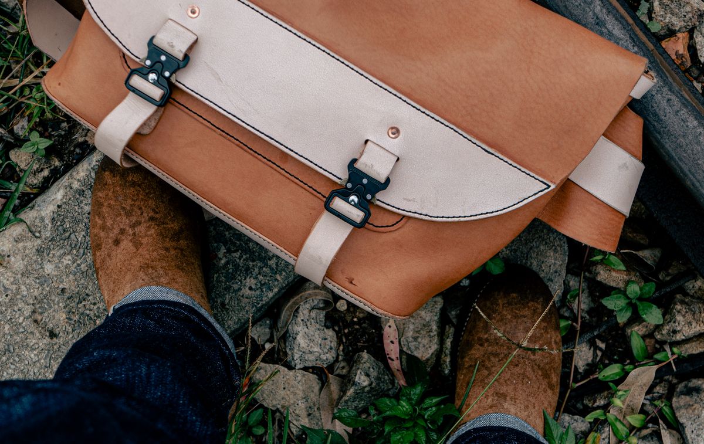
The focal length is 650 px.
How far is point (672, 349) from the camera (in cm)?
72.3
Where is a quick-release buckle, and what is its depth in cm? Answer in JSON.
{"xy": [157, 71], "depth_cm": 53.6}
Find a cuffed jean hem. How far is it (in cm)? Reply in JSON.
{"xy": [172, 297], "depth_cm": 63.2}
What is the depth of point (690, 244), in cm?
66.3
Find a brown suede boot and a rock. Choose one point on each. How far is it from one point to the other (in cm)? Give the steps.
Brown suede boot: pixel (494, 351), depth ≈ 72.1 cm
Rock: pixel (243, 277), depth ≈ 74.7 cm
Difference across the image ≈ 29.6 cm
Depth difference = 74.7 - 72.1 = 2.6 cm
Straight-line distance = sqrt(difference across the image^2 + depth difference^2) = sqrt(29.6^2 + 2.6^2) = 29.7 cm
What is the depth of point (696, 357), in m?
0.714
